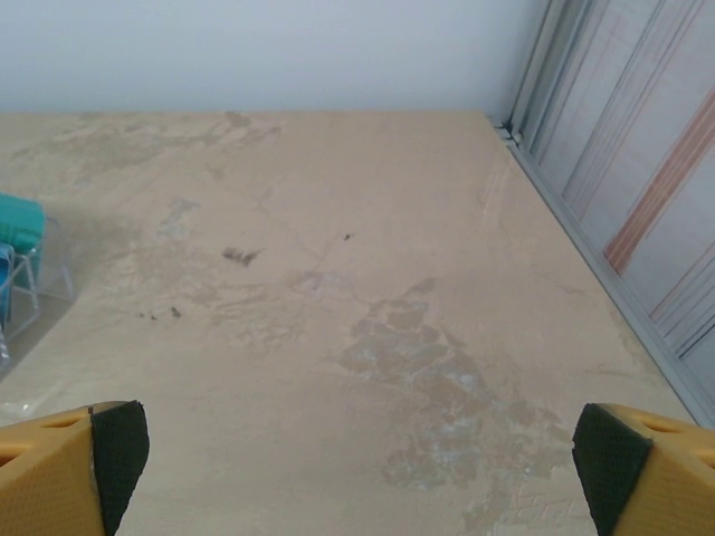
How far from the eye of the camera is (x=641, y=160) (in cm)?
43.2

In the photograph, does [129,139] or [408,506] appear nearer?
[408,506]

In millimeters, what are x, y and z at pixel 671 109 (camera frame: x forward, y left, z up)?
(396, -288, 141)

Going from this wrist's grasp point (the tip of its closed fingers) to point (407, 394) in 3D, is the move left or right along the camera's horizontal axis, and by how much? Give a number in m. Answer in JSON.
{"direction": "right", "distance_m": 0.036}

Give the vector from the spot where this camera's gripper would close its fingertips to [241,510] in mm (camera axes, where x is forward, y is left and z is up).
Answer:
(154, 65, -105)

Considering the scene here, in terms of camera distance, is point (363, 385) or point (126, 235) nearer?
point (363, 385)

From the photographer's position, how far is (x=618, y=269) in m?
0.468

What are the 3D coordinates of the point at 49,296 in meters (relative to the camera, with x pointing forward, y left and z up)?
(0.338, 0.236, -0.024)

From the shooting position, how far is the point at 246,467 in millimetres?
264

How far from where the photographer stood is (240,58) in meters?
0.582

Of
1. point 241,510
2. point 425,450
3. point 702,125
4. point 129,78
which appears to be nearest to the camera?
point 241,510

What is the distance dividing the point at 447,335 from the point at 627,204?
0.874 ft

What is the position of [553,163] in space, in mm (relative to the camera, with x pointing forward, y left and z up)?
(576, -261, 134)

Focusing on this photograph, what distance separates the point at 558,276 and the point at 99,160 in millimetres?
482

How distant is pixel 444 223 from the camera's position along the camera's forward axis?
43.5cm

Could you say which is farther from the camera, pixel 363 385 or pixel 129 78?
pixel 129 78

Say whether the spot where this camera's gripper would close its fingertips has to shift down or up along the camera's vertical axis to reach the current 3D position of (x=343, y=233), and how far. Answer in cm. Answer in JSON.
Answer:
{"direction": "up", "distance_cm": 6.3}

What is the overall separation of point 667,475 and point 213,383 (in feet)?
0.915

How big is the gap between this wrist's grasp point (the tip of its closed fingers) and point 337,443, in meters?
0.200

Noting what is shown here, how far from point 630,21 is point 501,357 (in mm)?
375

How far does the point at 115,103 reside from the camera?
60.3cm

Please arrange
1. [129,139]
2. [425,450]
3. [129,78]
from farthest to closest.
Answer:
[129,78] → [129,139] → [425,450]

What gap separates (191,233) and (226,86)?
299 mm

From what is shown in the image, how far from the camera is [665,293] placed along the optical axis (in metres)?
0.410

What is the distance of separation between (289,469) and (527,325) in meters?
0.214

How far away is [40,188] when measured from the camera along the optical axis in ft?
1.424

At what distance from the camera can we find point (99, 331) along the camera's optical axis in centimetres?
32.3
